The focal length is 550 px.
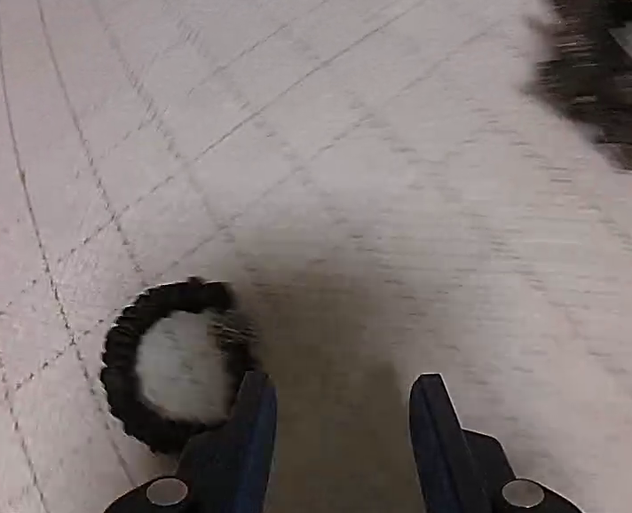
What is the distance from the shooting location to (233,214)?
0.190 meters

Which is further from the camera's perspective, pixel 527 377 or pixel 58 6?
pixel 58 6

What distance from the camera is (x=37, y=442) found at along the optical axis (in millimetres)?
161

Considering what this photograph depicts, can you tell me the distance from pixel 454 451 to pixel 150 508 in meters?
0.053

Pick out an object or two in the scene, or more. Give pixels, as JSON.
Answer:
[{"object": "black ring", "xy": [176, 366]}]

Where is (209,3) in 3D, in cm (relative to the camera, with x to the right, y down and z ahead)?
(-5.6, -13.2, 26.0)

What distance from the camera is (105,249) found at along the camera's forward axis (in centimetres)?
19.4

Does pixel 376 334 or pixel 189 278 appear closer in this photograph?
pixel 376 334

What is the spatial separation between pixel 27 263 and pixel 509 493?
7.68 inches

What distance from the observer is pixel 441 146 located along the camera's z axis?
18.7 cm

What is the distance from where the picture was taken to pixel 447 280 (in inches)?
6.41

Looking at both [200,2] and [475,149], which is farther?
[200,2]

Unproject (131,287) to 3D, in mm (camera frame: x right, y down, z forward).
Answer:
(-65, 11, 184)

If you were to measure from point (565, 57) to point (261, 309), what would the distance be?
133 mm

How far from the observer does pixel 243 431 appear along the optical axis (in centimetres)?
10.5

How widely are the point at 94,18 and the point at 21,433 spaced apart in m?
0.234

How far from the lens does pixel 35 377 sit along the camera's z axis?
0.568 feet

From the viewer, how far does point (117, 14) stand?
10.90 inches
